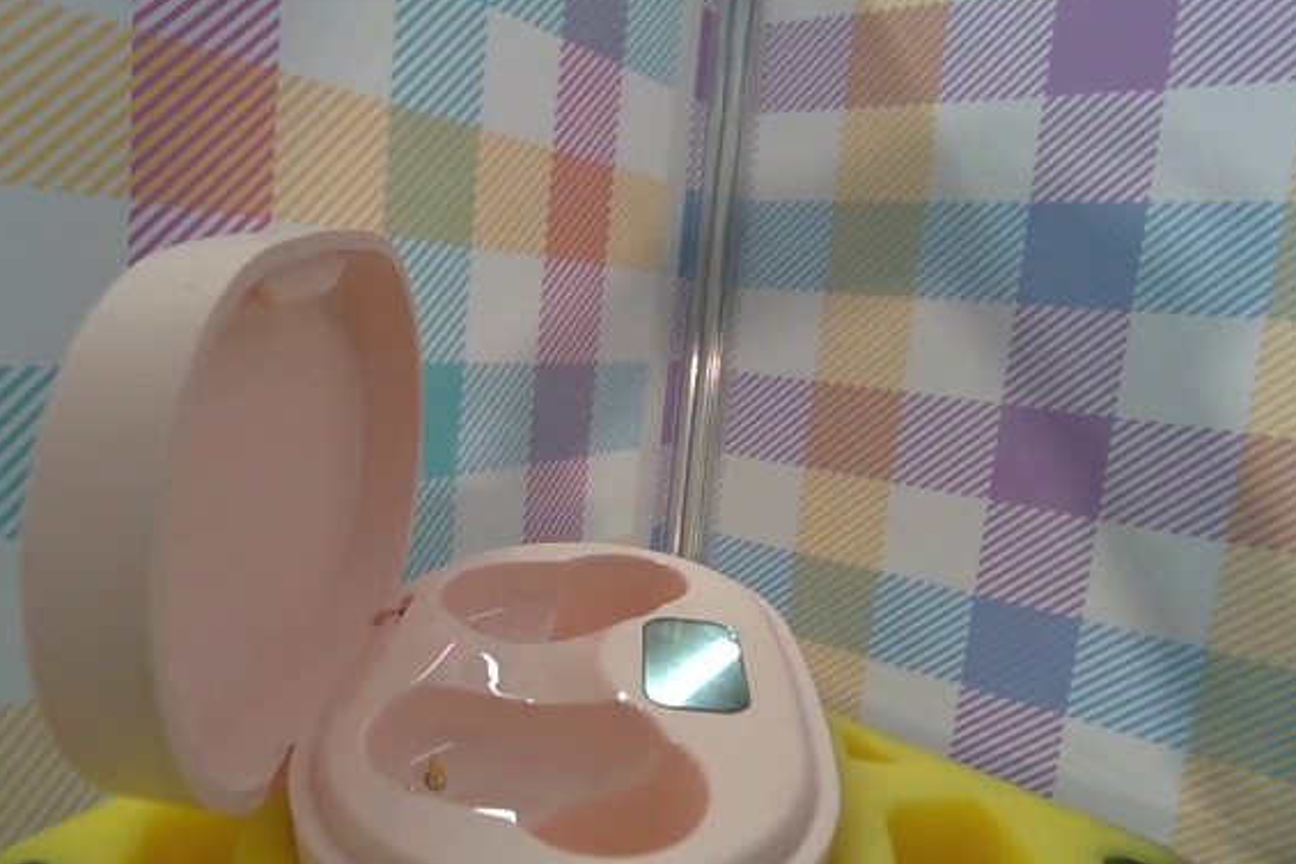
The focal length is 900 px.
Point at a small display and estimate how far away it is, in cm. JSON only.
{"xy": [691, 658], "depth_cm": 8.0}
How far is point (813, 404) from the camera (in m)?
0.905
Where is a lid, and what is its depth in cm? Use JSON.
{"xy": [278, 349], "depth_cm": 7.8}
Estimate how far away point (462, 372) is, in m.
0.695
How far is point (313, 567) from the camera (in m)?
0.088
